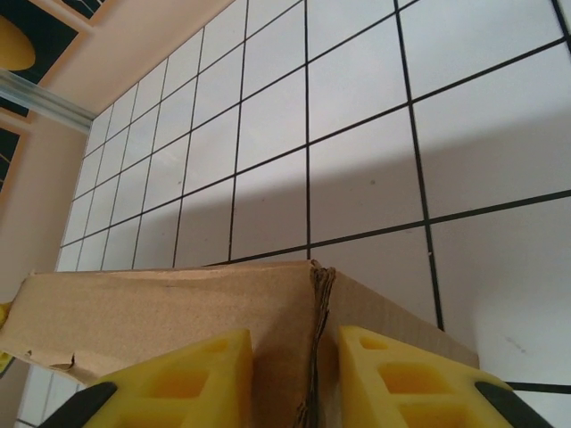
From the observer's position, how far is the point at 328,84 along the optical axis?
340mm

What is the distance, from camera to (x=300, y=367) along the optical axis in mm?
83

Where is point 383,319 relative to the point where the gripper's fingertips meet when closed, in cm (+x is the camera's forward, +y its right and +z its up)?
(2.0, 2.9, 0.2)

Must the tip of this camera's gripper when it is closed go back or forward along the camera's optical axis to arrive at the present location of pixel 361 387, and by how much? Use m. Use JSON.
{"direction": "back", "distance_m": 0.030}

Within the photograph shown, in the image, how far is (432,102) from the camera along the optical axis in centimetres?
26.4

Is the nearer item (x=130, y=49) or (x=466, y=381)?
(x=466, y=381)

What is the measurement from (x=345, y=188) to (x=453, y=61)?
0.124 m

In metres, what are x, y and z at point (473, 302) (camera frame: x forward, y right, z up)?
(0.209, 0.112, -0.051)

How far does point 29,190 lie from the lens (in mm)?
725

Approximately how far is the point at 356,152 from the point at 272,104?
13.7 cm

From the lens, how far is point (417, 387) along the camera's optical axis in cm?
7.1

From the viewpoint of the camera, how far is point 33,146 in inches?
29.63

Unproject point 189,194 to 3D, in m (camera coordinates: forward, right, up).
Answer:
(0.444, -0.121, 0.029)

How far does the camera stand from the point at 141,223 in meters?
0.506

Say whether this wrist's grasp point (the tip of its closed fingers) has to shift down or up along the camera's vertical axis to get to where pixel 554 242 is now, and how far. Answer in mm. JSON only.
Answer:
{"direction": "up", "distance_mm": 21}

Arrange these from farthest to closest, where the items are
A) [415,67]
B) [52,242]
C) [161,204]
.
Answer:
1. [52,242]
2. [161,204]
3. [415,67]

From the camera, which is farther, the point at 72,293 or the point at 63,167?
the point at 63,167

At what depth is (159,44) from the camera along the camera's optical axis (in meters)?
0.636

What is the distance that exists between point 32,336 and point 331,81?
31.1 cm

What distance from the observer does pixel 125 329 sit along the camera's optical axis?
14.5 cm

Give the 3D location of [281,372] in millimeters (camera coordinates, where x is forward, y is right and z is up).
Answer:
(86, -1, -38)

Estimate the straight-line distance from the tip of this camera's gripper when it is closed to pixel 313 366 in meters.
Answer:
0.011

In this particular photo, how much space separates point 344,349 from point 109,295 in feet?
0.426

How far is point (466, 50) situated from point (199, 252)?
1.031ft

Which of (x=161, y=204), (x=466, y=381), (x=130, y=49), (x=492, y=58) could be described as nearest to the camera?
(x=466, y=381)

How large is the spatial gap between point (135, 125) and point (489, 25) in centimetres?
56.1

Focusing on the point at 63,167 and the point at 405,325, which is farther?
the point at 63,167
